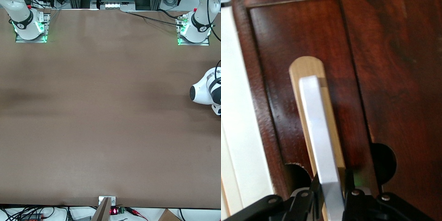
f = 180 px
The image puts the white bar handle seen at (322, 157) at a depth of 0.132 m.
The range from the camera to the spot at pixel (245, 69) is 0.162 m.
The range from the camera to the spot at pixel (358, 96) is 0.165 m.
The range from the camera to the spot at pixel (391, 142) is 0.167 m.
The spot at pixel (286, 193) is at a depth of 0.164 m.
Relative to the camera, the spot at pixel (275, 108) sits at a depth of 0.163 m.
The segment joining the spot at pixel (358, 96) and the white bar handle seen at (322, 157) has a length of 0.066 m.
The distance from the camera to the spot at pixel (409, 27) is 0.165 m.
